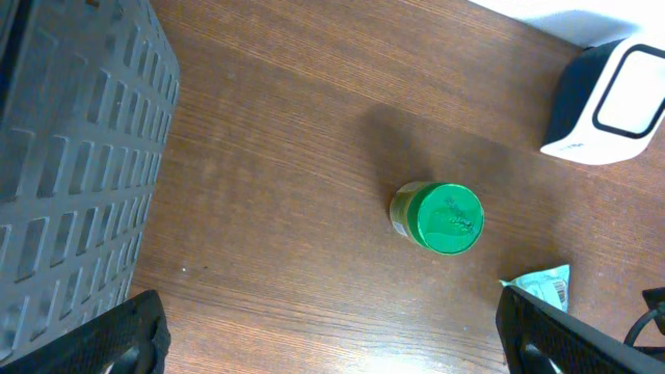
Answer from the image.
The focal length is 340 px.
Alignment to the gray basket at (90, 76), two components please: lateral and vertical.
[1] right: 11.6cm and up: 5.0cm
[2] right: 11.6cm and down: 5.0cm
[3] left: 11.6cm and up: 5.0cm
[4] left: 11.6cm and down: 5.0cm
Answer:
[3]
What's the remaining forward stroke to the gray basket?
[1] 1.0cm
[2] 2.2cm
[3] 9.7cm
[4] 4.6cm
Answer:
[3]
